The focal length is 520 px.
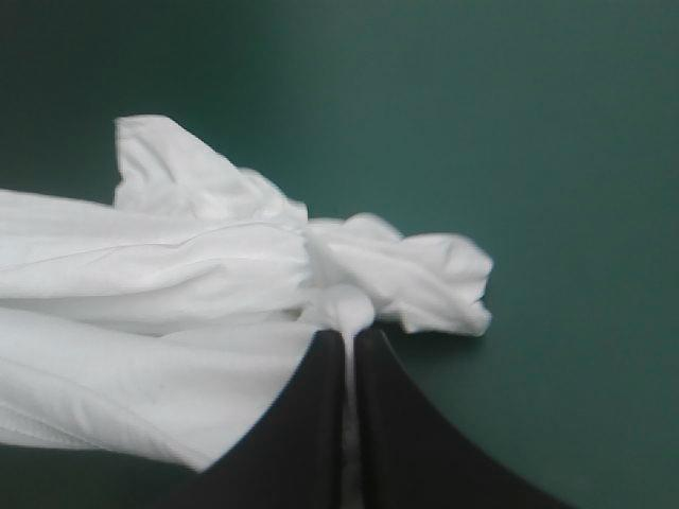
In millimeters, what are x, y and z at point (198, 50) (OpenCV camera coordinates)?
(-137, -176, 516)

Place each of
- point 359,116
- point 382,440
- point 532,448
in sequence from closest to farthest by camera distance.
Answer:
point 382,440 < point 532,448 < point 359,116

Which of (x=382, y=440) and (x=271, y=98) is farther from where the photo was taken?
(x=271, y=98)

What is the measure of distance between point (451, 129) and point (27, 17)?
19.03 inches

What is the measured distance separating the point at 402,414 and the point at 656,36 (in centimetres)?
47.3

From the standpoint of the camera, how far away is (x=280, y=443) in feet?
0.24

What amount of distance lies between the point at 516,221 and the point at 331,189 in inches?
5.81

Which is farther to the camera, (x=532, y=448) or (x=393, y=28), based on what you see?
(x=393, y=28)

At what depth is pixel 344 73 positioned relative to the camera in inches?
18.59

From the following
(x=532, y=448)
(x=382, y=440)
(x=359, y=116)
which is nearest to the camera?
(x=382, y=440)

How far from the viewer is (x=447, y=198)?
0.42 metres

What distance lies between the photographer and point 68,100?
525mm

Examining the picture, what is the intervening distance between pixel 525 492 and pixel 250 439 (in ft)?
0.12

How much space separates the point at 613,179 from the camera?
1.306ft

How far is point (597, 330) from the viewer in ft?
1.20

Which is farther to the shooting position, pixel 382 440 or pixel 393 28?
pixel 393 28

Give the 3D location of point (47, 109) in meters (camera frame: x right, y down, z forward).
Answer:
(-0.289, -0.119, 0.526)

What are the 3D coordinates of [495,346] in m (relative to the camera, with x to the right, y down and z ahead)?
(0.112, 0.083, 0.373)

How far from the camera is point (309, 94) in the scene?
1.548 ft

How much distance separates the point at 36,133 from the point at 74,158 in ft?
0.19

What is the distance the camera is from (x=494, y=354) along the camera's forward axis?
0.37 metres

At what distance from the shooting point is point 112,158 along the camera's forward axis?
0.49m

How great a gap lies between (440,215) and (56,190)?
0.35 meters
